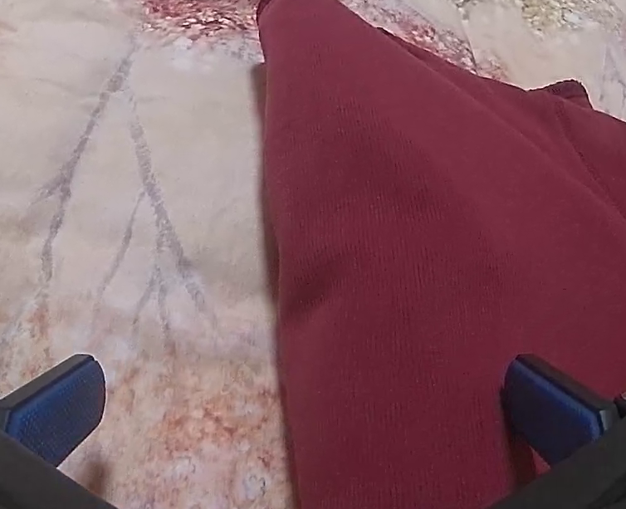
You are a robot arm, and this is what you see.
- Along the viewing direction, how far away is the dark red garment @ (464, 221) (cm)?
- 20.1 cm.
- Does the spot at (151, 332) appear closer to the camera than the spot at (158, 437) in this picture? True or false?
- False.
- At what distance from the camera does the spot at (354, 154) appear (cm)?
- 21.6 cm.
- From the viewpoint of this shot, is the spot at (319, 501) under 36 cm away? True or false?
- True.
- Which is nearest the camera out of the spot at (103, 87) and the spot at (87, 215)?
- The spot at (87, 215).
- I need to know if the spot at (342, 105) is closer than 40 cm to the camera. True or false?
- True.
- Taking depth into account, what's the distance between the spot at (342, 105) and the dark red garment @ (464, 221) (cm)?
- 6.6 cm.
